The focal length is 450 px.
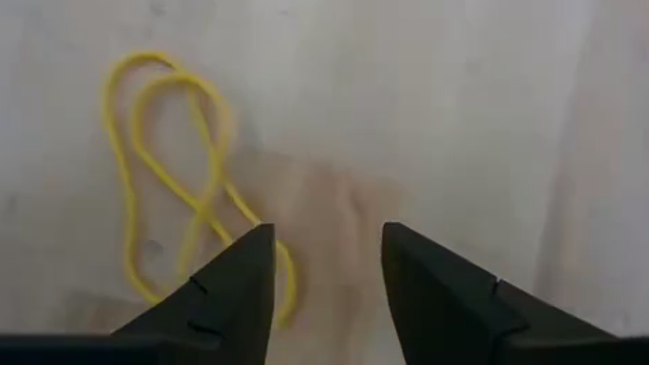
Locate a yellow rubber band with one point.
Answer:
(170, 171)

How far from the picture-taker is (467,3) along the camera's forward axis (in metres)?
0.13

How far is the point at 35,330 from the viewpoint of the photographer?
0.12m

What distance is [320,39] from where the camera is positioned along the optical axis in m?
0.12

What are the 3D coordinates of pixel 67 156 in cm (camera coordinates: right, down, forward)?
(-6.9, -0.7, 11.6)

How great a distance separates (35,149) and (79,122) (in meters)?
0.01

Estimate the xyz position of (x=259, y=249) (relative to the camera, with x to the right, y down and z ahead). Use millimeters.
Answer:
(-13, 13, 89)

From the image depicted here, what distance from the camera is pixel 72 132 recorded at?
0.380 feet

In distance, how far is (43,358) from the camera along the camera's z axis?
34 millimetres

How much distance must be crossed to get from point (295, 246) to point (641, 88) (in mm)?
111

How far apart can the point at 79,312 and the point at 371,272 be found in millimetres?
80

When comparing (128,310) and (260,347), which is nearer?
(260,347)

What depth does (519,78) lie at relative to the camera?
132 millimetres

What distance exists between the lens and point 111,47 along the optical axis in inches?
4.60

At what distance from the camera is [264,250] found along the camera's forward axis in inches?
3.50

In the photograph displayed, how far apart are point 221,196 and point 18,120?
58 millimetres

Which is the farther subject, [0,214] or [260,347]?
[0,214]
